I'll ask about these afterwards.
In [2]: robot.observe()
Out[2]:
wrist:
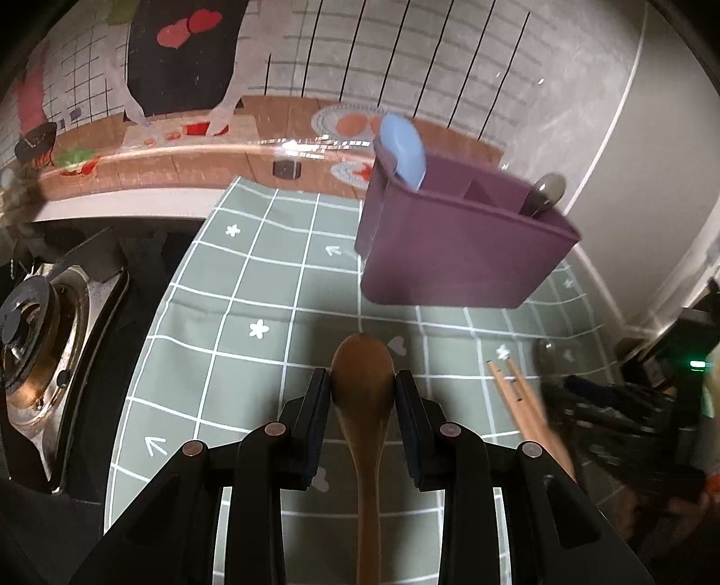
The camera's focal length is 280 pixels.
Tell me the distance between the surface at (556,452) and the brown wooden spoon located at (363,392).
18.5 centimeters
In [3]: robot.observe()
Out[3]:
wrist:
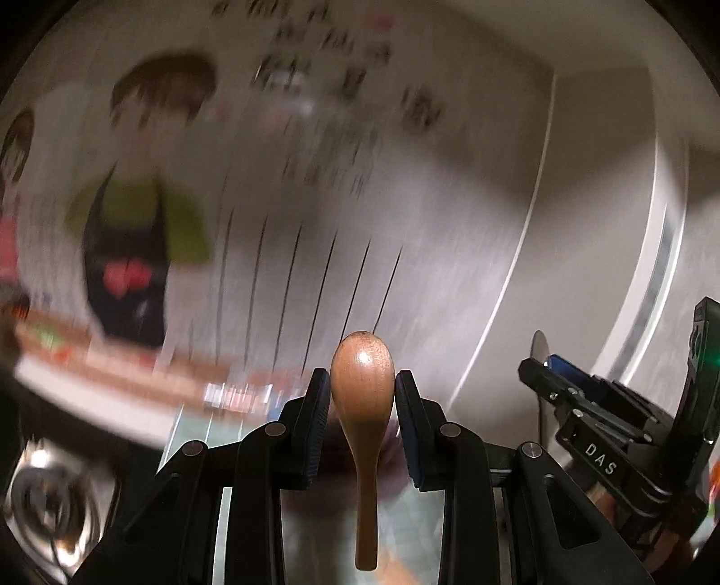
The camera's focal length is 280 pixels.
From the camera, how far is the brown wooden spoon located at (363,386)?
I'd say 11.6 centimeters.
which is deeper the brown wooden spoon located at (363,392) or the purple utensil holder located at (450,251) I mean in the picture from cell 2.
My answer is the purple utensil holder.
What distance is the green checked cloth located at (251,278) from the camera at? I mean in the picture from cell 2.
Approximately 21.3 centimeters.
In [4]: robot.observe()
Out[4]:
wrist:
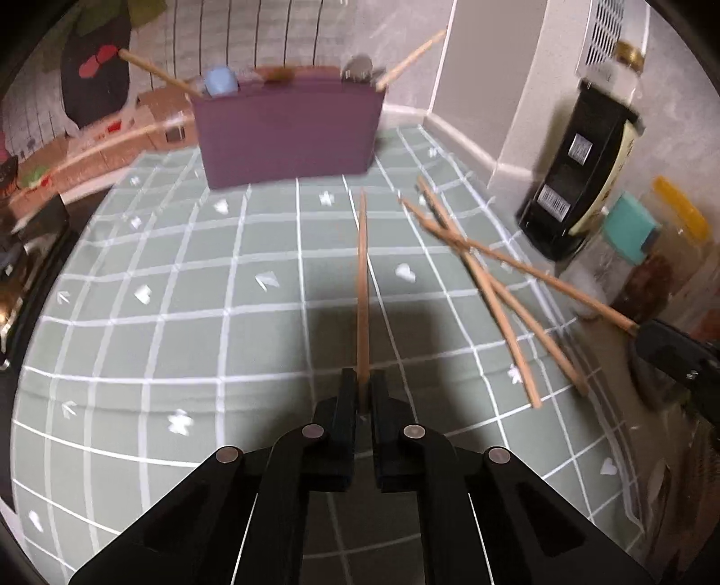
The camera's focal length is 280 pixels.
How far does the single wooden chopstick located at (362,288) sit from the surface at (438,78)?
They're about 37.7 centimeters apart.
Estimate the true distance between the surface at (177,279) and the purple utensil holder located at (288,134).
I get 16.6 centimeters.
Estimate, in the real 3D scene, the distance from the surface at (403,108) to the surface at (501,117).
18.8 centimeters
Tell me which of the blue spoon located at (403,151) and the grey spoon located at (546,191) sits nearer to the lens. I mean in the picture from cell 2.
That's the blue spoon.
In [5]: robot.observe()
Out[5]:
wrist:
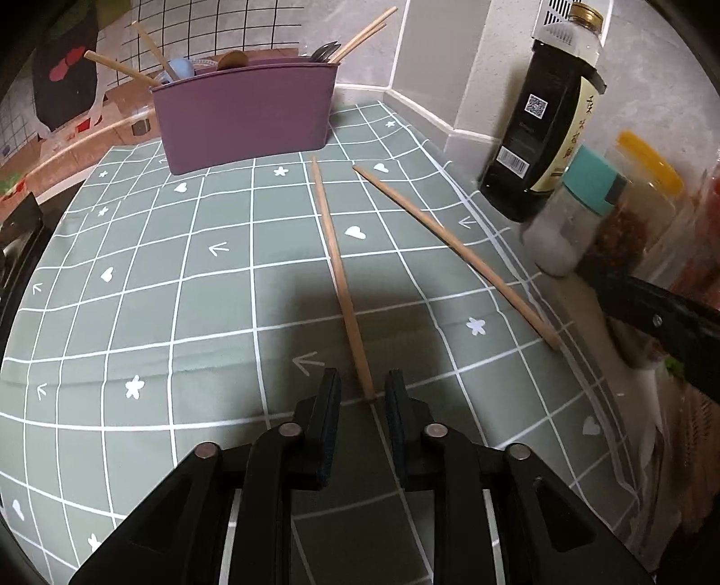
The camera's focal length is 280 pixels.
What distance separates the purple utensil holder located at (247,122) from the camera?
The camera is 21.5 centimeters from the purple utensil holder located at (247,122).
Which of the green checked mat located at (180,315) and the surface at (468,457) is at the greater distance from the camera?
The green checked mat located at (180,315) is further.
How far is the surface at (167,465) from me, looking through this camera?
Roughly 8.9 centimeters.
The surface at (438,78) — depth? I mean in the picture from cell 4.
The depth is 30.7 centimeters.
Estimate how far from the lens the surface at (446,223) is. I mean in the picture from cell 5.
About 22.0 centimeters.
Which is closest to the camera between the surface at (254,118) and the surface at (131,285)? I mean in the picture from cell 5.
The surface at (131,285), I think.
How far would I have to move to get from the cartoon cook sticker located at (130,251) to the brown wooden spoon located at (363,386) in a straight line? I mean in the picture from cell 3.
It comes to 34.4 centimeters.
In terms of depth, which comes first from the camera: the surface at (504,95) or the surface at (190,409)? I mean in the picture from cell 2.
The surface at (190,409), I think.
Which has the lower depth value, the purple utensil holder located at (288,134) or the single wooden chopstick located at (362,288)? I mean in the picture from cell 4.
The single wooden chopstick is nearer.
